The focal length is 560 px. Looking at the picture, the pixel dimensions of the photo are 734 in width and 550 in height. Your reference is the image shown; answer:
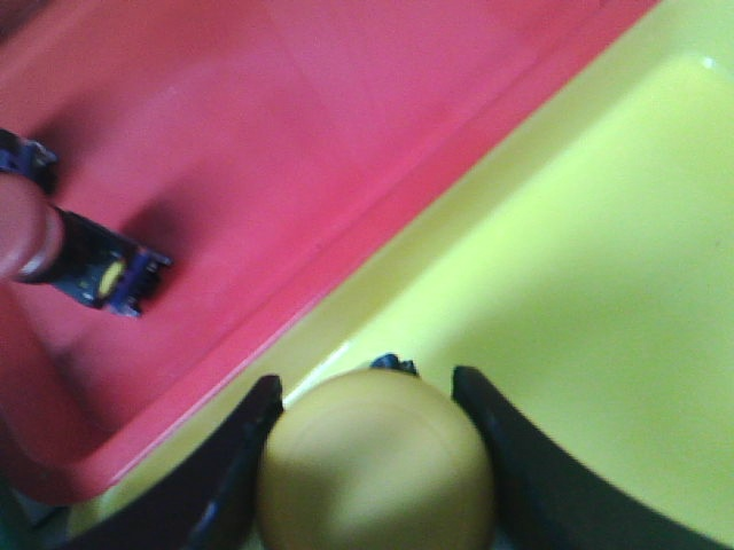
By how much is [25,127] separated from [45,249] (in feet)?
0.459

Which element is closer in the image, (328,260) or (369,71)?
(328,260)

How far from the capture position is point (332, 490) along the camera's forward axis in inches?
3.29

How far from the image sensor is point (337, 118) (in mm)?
255

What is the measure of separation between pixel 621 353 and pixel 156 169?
0.218m

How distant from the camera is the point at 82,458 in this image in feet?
0.695

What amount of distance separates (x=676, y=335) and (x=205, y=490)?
18.4 centimetres

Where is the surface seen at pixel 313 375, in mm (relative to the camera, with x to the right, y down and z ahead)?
(-23, 46, 228)

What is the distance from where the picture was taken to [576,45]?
0.203 meters

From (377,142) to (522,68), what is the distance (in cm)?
6.9

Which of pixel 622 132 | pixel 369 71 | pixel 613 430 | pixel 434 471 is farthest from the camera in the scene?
pixel 369 71

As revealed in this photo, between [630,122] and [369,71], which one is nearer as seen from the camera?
[630,122]

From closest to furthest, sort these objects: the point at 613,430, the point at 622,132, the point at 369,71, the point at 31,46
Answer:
the point at 613,430 < the point at 622,132 < the point at 369,71 < the point at 31,46

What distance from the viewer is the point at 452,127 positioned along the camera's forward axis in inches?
9.55

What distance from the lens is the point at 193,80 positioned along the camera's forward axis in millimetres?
278

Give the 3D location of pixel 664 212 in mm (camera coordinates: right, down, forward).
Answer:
(111, -19, 214)

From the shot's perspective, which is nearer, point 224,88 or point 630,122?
point 630,122

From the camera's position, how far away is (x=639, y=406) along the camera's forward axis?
20.1 cm

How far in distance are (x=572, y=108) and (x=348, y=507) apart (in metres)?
0.179

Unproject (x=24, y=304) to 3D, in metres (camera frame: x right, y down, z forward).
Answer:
(-0.162, 0.019, 0.264)

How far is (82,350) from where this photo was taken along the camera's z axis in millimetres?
254

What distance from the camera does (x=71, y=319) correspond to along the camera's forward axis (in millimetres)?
259

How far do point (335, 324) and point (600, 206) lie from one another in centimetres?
11.3
